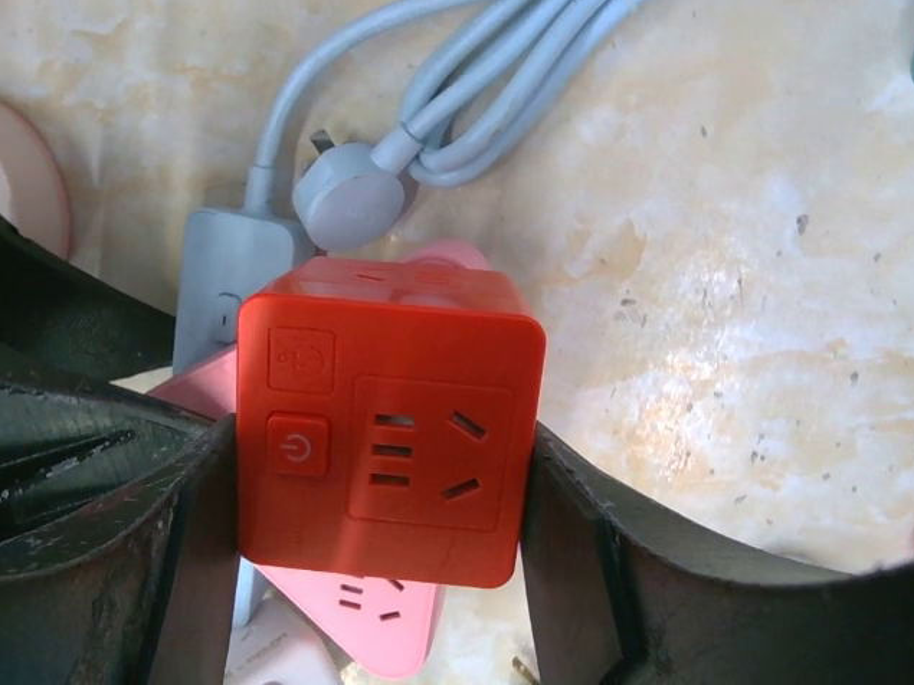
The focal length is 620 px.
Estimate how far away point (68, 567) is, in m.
0.065
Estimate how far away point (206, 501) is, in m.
0.106
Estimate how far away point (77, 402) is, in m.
0.166
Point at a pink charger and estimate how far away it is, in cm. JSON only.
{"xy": [374, 613], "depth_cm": 20.8}
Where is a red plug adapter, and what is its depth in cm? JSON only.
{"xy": [392, 347], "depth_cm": 11.5}
